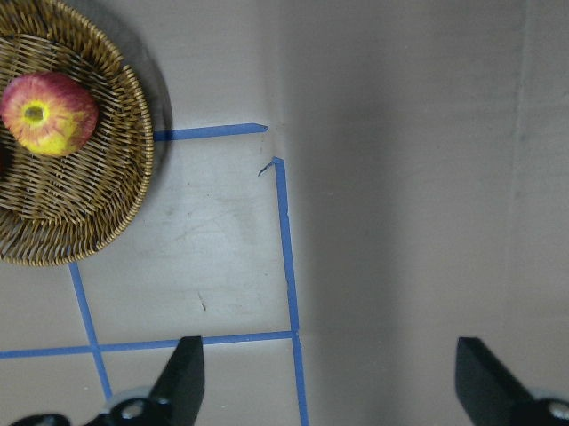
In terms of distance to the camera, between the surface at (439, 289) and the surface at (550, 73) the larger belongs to the surface at (439, 289).
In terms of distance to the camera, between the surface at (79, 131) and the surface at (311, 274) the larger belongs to the surface at (311, 274).
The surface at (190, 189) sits 428 mm from the camera.
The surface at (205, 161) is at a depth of 418 mm.
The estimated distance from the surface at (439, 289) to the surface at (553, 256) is 129 mm.
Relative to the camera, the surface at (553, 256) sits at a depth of 458 mm.
